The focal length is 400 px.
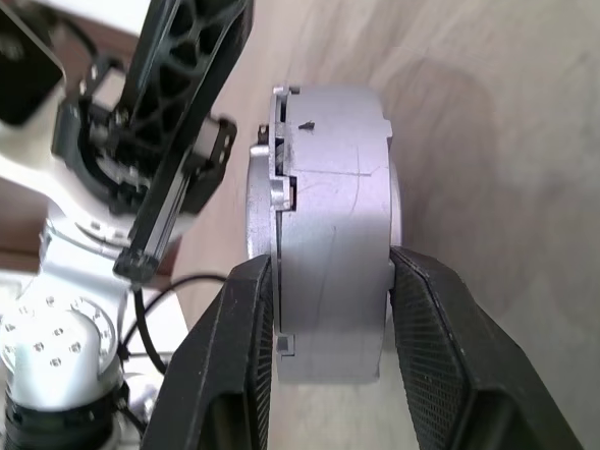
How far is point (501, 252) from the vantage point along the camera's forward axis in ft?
0.36

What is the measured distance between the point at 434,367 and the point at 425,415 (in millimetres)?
11

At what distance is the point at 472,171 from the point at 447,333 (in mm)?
73

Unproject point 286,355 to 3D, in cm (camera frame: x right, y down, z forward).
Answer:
(-0.3, 3.3, 10.2)

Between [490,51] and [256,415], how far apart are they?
0.404ft

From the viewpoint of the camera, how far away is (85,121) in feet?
0.43

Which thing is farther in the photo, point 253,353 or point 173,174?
point 173,174

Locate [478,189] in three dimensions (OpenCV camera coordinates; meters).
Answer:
(0.053, -0.010, 0.120)

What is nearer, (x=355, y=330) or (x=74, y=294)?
(x=355, y=330)

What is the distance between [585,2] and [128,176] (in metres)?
0.14

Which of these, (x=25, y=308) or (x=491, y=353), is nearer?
(x=491, y=353)

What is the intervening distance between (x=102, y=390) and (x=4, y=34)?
184 millimetres

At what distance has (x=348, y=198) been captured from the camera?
91mm

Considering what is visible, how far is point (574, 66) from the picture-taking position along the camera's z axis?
0.10 m

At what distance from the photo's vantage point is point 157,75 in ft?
0.37

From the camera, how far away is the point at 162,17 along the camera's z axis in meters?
0.10

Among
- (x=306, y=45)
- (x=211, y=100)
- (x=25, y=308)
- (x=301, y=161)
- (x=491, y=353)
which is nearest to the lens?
(x=491, y=353)

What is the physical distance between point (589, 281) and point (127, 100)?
0.13m

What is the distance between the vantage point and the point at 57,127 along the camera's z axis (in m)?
0.14

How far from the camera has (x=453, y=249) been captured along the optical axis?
125 mm

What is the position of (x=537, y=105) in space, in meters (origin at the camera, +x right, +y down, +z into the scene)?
(0.063, -0.032, 0.107)

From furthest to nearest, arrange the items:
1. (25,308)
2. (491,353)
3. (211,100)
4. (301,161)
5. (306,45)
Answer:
(306,45) > (25,308) > (211,100) > (301,161) > (491,353)

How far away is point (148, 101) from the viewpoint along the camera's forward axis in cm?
12.0
